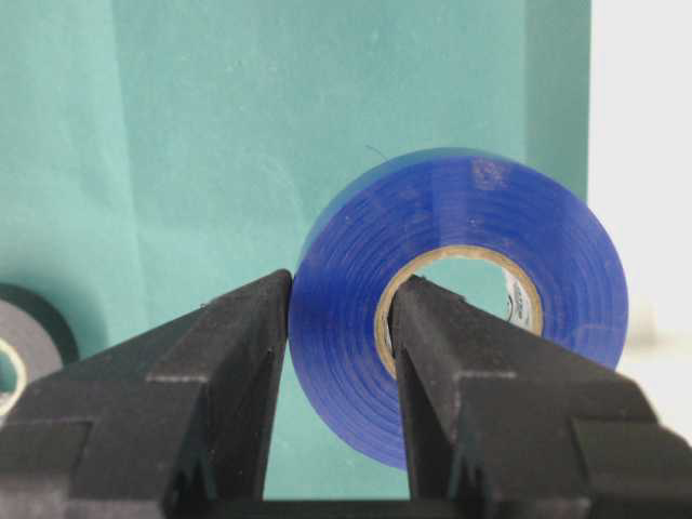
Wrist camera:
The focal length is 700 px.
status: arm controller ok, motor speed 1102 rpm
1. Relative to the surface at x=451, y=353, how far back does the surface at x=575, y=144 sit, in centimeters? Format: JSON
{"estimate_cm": 17.1}
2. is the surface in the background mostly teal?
yes, most of the background is teal.
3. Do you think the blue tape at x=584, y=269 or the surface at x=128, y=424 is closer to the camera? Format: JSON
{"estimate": "surface at x=128, y=424"}
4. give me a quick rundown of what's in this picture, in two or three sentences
a big blue roll of tape sits at the black gripper fingers, with one finger reaching into its hole and the other on the outside. part of another, darker roll shows at the left edge. the surface below is teal, with something white along the right side.
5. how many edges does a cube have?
twelve edges
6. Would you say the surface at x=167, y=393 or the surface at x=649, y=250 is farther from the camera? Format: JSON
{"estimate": "surface at x=649, y=250"}
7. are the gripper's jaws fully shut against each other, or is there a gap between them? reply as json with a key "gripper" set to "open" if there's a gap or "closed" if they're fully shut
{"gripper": "open"}
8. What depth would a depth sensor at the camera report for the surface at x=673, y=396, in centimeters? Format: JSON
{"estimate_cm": 30.2}
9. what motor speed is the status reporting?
the motor speed is 1102 rpm.
